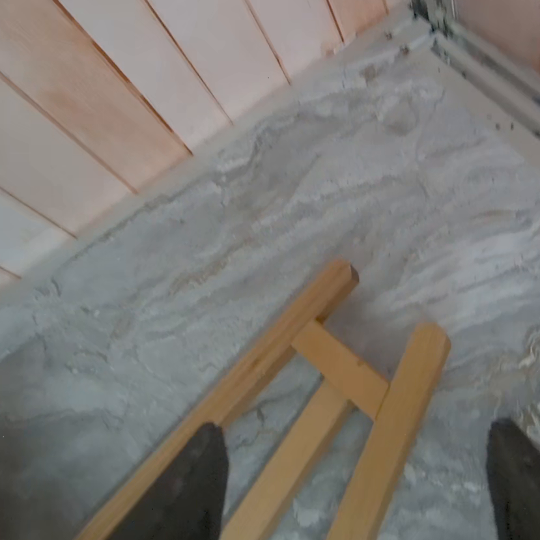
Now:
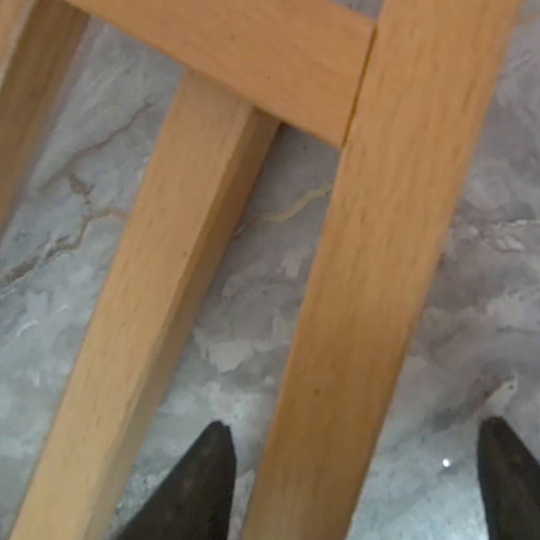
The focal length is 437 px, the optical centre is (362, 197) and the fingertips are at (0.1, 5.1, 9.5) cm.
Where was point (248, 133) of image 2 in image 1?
[342, 408]
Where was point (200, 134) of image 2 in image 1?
[325, 405]
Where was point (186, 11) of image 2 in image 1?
[335, 364]
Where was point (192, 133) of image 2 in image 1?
[322, 404]
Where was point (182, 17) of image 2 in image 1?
[333, 365]
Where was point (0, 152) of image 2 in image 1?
[248, 397]
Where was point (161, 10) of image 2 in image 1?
[327, 362]
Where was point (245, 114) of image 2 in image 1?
[343, 400]
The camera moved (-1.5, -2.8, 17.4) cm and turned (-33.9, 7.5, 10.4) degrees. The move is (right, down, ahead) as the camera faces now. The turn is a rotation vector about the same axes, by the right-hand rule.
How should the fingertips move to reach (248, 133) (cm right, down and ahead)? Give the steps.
Match in image 1: (342, 408)
Lens distortion: small, but non-square pixels can throw off triangulation
Depth by eye ≈ 8.9 cm
Right of the camera = (x - centre x) · depth / focal length = (248 - 362) · 8.9 / 437 = -2.3 cm
Down from the camera = (y - centre y) · depth / focal length = (133 - 197) · 8.9 / 437 = -1.3 cm
From the fingertips = (right, down, depth) - fingertips = (-2.3, -1.3, 8.9) - (0.1, 5.1, 9.5) = (-2.4, -6.4, -0.6) cm
Between the fingers? no
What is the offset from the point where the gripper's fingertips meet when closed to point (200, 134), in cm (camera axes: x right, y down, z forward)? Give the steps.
Match in image 1: (325, 405)
Lens distortion: small, but non-square pixels can throw off triangulation
Depth by eye ≈ 9.1 cm
Right of the camera = (x - centre x) · depth / focal length = (200 - 362) · 9.1 / 437 = -3.4 cm
Down from the camera = (y - centre y) · depth / focal length = (134 - 197) · 9.1 / 437 = -1.3 cm
From the fingertips = (right, down, depth) - fingertips = (-3.4, -1.3, 9.1) - (0.1, 5.1, 9.5) = (-3.5, -6.4, -0.4) cm
Between the fingers? no
